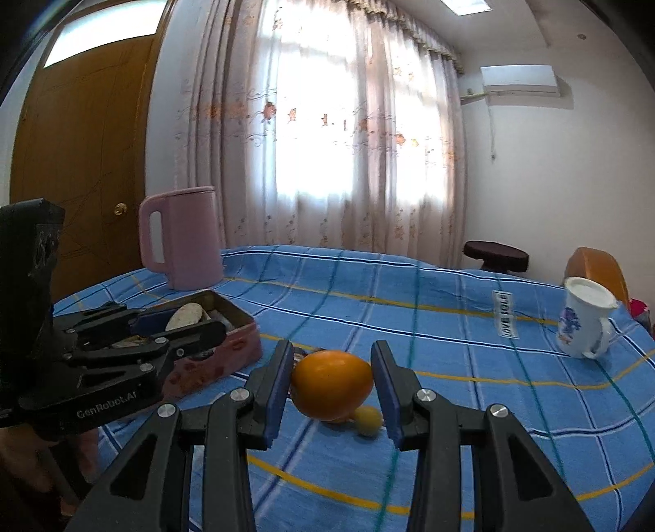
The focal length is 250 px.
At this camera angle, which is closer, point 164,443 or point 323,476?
point 164,443

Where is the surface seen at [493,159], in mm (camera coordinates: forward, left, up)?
(1864, -1594, 1199)

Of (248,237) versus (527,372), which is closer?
(527,372)

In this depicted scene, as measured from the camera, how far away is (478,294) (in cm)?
36.4

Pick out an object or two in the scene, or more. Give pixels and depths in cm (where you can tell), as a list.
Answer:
- rectangular metal tin (229, 327)
- smooth round orange fruit (332, 385): 10.2 cm
- blue checked tablecloth (450, 348): 28.9 cm

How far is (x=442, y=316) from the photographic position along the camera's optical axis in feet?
1.193

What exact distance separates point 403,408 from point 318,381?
44 mm

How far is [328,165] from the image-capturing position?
130.8 cm

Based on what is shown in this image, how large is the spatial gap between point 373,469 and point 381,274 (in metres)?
0.337

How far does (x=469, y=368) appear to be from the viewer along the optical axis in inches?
9.68

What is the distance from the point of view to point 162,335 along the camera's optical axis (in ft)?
0.394

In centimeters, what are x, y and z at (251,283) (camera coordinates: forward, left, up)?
(50.5, 16.3, -0.3)

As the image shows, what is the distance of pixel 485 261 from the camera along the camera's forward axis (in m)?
1.723

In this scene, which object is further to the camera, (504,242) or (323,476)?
(504,242)

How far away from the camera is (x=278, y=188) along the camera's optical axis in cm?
116.5

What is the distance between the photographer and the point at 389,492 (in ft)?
0.414

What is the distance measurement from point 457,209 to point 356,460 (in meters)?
2.439

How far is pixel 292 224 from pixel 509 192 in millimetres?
2057
